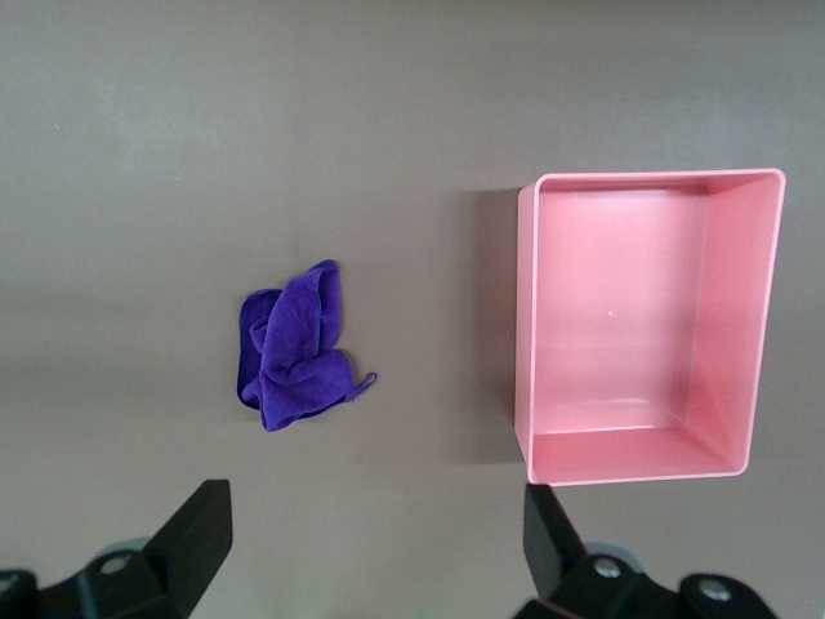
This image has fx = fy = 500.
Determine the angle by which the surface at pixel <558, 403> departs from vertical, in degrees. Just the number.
89
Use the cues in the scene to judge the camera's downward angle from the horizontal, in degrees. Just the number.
78
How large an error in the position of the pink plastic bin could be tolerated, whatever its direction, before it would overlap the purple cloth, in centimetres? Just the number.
16.1
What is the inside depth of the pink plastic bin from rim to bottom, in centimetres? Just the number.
9.7
